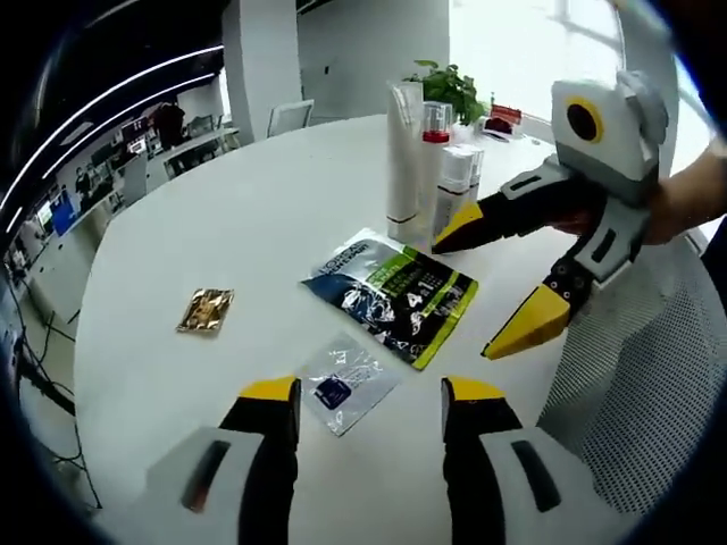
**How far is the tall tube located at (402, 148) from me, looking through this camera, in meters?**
About 0.212 m.

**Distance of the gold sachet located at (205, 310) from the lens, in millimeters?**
It's about 221 mm away.

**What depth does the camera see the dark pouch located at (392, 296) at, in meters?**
Roughly 0.229 m.

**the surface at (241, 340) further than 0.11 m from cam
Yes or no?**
Yes.

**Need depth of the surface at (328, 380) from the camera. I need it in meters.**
The camera is 0.174 m from the surface at (328, 380).

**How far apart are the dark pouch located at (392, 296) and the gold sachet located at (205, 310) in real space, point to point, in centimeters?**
Around 20.7 cm, point to point.

